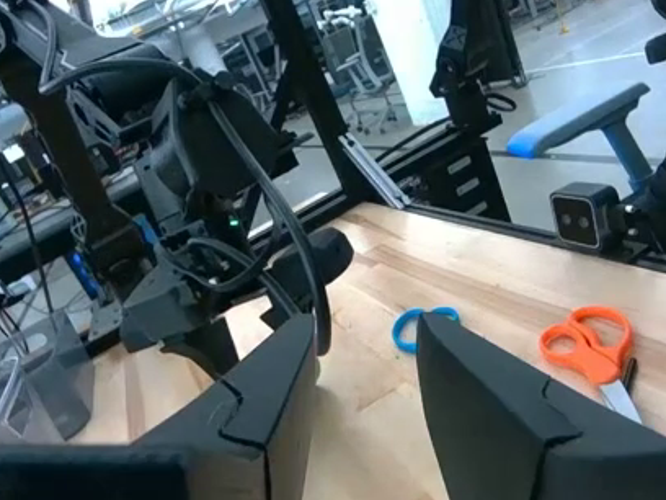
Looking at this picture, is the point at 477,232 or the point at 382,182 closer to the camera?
the point at 477,232

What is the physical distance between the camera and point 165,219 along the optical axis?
1.195 feet

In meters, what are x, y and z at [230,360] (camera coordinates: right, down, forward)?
(-0.081, 0.087, 0.420)

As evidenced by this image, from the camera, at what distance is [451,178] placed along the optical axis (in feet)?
2.76

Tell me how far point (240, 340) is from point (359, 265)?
0.15 m

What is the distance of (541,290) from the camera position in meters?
0.41

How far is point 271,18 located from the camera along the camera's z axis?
27.61 inches

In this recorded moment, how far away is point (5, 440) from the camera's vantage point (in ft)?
1.18

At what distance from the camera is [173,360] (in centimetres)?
58.3

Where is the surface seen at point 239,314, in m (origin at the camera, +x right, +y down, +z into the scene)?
(-0.110, 0.075, 0.619)

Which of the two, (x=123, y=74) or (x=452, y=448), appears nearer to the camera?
(x=452, y=448)

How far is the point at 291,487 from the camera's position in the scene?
7.7cm

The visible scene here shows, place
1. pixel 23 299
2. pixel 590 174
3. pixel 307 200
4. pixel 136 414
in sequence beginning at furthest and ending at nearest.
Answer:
1. pixel 590 174
2. pixel 23 299
3. pixel 307 200
4. pixel 136 414

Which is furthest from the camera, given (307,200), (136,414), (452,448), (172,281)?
(307,200)

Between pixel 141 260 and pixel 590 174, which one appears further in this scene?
pixel 590 174

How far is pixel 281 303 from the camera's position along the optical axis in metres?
0.34

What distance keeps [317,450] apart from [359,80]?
4.15m

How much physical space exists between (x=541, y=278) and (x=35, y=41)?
0.44 meters

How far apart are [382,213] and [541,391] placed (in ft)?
2.15

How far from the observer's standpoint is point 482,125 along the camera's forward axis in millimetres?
848

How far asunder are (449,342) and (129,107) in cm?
30.9

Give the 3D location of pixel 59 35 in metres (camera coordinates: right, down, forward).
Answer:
(-0.204, -0.160, 0.383)

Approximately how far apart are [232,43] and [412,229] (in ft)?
12.91
